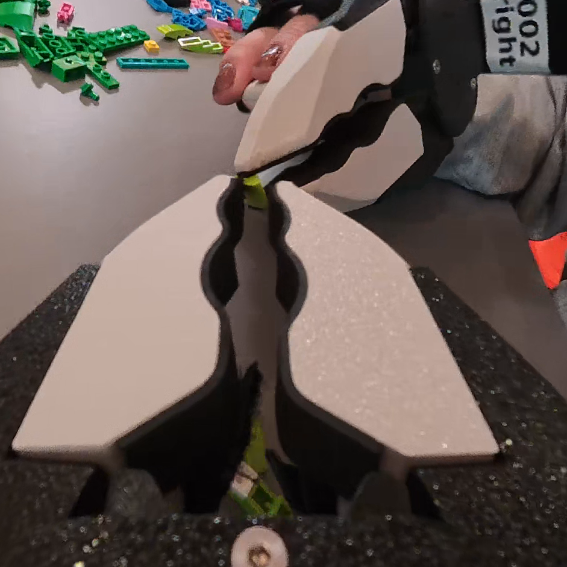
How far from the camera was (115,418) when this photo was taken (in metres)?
0.068

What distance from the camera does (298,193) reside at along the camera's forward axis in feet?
0.381

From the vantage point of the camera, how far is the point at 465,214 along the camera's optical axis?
1.079 ft

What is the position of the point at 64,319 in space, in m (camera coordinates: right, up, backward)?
(-0.037, -0.005, -0.081)

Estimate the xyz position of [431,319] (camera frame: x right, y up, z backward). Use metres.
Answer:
(0.025, -0.005, -0.087)

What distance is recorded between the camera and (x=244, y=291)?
21.2 centimetres

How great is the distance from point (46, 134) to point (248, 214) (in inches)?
4.17

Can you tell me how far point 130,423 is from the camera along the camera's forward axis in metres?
0.068

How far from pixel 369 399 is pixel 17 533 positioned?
47mm

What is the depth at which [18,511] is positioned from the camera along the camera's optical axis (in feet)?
0.191

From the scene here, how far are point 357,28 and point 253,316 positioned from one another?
11.7cm

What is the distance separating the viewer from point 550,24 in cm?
19.0

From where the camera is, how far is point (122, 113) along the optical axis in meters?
0.252

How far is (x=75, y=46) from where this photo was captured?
0.266 meters

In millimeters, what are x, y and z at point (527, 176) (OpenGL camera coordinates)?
(173, 80, -351)

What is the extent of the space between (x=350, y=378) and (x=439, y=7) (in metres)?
0.173
